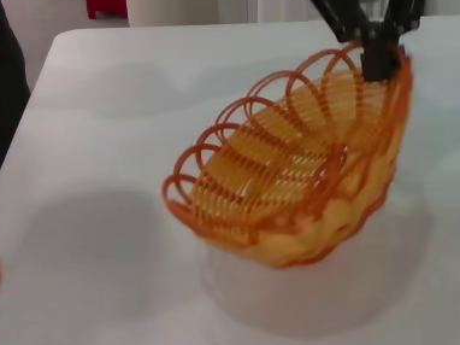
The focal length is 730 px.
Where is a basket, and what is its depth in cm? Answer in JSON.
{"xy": [288, 175], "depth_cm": 43.9}
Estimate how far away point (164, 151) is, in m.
0.54
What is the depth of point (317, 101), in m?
0.46
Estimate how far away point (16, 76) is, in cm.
122.5
